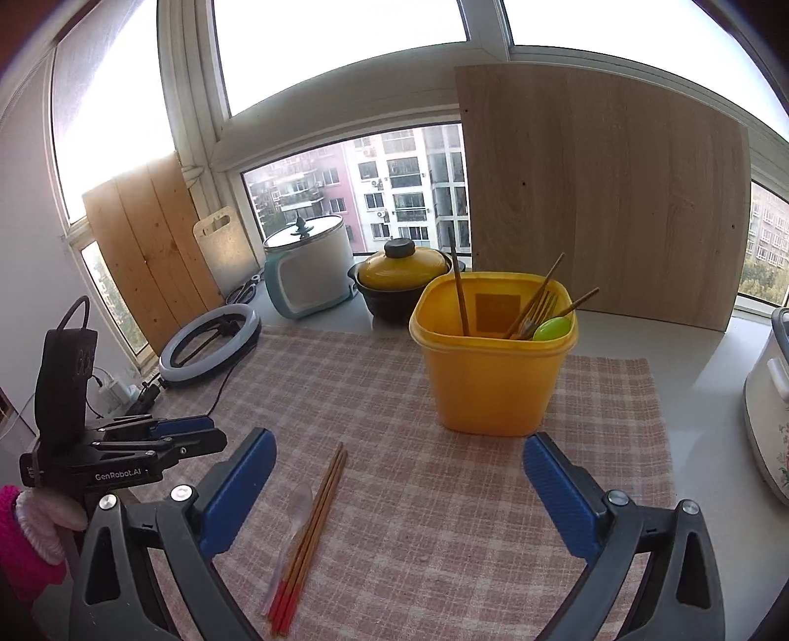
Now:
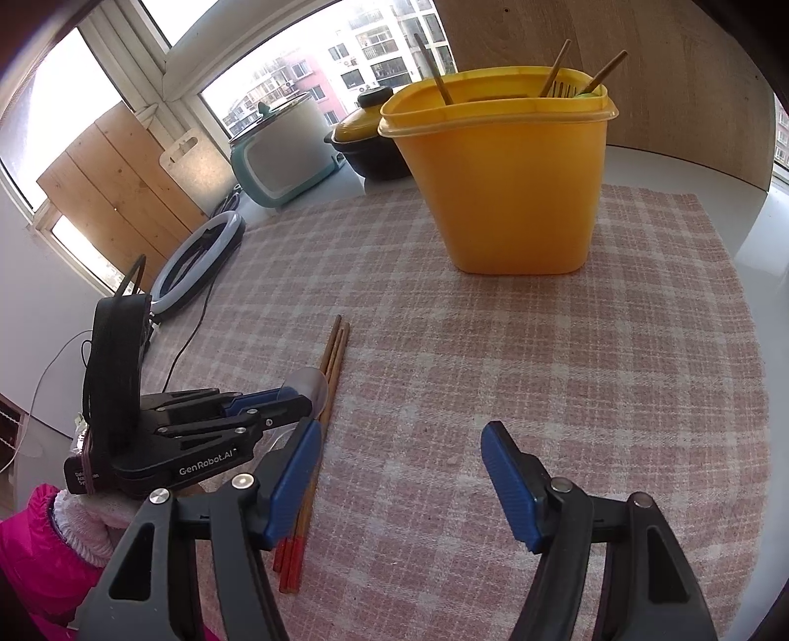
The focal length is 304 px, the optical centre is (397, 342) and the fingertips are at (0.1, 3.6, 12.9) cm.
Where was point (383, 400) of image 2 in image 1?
[378, 513]
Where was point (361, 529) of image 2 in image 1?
[353, 598]
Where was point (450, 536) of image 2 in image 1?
[419, 606]
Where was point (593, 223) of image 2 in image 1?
[549, 398]
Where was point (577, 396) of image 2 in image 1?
[515, 523]
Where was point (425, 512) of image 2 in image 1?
[402, 589]
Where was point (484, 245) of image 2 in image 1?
[465, 416]
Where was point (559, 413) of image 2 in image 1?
[500, 533]
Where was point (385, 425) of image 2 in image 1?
[378, 530]
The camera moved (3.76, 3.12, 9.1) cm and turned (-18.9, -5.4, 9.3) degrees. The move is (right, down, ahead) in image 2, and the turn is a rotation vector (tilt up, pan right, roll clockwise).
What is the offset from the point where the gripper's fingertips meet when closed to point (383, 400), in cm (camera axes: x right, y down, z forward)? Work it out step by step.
In image 1: (378, 513)
Lens distortion: significant, but it mostly cancels in the depth
Corrected for the turn = (378, 513) rotated by (18.9, 5.4, -9.3) degrees = (425, 397)
Disparity in x = 425 - 383 = 42 px
Pixels from centre = 425 - 397 = 28 px
Depth = (focal length * move right - pixels from centre * move ahead) / disparity = (304 * 3.76 - 28 * 9.1) / 42 = (1143.04 - 254.8) / 42 = 888.24 / 42 = 21.1 cm
Right of the camera = (x - centre x) * depth / focal length = (383 - 397) * 21.1 / 304 = -1.0 cm
Down from the camera = (y - centre y) * depth / focal length = (400 - 342) * 21.1 / 304 = 4.0 cm
From the fingertips = (right, down, depth) - fingertips = (-1.0, 4.0, 21.1) - (0.1, 3.6, 12.9) = (-1.1, 0.4, 8.2) cm
Would the fingertips close on that exact spot? no
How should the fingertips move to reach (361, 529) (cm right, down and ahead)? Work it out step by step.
In image 1: (353, 598)
Lens distortion: too large to triangulate
Estimated depth ~ 16.9 cm
Right of the camera ~ -2.3 cm
Down from the camera ~ 12.1 cm
From the fingertips = (right, down, depth) - fingertips = (-2.3, 12.1, 16.9) - (0.1, 3.6, 12.9) = (-2.4, 8.5, 4.0) cm
Would the fingertips close on that exact spot? no
